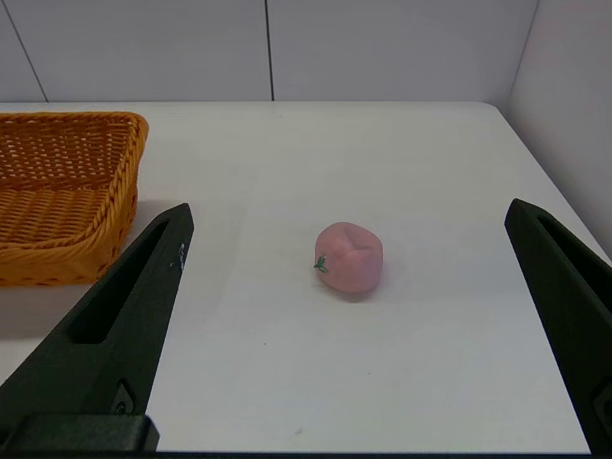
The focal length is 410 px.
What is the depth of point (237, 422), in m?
0.253
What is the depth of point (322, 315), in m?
0.317
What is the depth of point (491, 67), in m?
0.617
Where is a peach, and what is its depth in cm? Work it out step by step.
Location: (349, 257)
Edges: (315, 253), (383, 264)
Size in the image = √((383 − 315)² + (264 − 253)²) = 69 px
True size ≈ 5.4 cm
Distance from the camera = focal length × true size / size in the image = 410 × 5.4 / 69 = 32.1 cm
